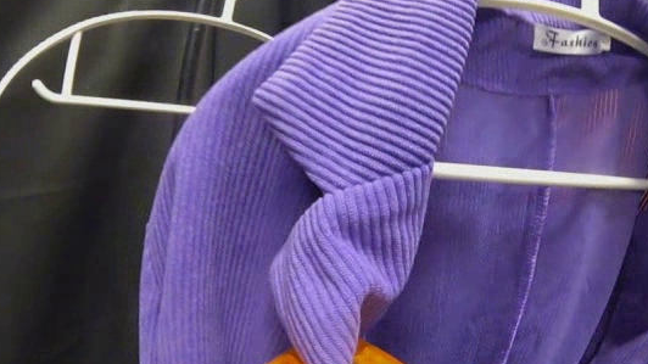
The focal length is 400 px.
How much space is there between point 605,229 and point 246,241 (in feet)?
0.667

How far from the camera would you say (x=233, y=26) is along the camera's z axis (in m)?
0.333

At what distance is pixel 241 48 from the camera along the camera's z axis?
86.7cm

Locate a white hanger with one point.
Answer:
(586, 10)

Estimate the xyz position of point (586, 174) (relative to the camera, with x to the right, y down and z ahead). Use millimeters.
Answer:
(149, -2, 186)

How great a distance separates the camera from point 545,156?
0.190 m

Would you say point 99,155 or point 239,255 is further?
point 99,155

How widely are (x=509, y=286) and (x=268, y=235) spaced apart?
0.153m

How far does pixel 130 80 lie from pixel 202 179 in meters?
0.656

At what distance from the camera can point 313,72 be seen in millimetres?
119

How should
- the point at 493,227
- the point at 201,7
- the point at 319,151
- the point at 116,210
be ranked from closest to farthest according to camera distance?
the point at 319,151
the point at 493,227
the point at 201,7
the point at 116,210

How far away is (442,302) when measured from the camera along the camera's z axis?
21.8cm

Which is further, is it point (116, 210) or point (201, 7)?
point (116, 210)

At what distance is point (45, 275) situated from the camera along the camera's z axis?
54.0 cm

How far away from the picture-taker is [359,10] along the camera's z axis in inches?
4.90

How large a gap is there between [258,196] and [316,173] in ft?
0.133

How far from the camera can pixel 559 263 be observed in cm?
20.2

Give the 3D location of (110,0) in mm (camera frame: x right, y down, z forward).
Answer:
(-405, -372, 570)
